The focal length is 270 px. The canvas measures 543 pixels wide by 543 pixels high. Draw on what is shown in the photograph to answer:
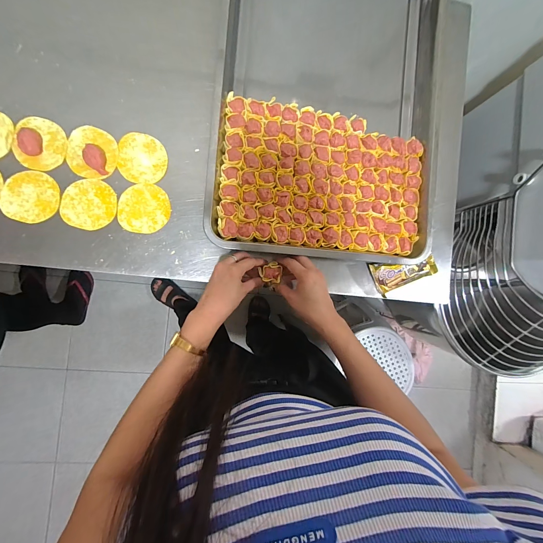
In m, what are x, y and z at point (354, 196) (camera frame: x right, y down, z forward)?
(0.148, -0.133, 0.479)

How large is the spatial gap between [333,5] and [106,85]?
453 millimetres

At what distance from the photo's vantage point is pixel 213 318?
1.288ft

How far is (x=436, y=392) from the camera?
4.493 feet

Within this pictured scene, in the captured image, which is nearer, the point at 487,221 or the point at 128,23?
the point at 128,23

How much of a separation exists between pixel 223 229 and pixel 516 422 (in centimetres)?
176.5

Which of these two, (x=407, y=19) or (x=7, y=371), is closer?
(x=407, y=19)

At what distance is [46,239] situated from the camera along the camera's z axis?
43.7cm

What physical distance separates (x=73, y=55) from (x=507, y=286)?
0.958 meters

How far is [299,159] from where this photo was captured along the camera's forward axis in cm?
46.5

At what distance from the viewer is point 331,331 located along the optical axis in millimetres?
397

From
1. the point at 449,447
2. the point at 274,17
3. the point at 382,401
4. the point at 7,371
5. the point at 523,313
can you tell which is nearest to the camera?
the point at 382,401

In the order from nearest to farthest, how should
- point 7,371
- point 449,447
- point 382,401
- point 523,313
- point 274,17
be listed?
point 382,401 < point 274,17 < point 523,313 < point 7,371 < point 449,447

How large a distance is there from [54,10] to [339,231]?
597 millimetres

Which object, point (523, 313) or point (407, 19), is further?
point (523, 313)

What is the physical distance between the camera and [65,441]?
1.141 meters

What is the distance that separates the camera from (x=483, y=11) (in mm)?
562

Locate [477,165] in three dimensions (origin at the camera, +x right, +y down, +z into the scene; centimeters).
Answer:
(56.9, -29.2, 74.4)

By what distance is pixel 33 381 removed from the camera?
3.920ft

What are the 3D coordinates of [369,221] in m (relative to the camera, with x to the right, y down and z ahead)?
(0.173, -0.088, 0.477)

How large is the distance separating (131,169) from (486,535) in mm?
577

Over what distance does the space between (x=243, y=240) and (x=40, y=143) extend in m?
0.358

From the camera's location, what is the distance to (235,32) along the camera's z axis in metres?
0.468
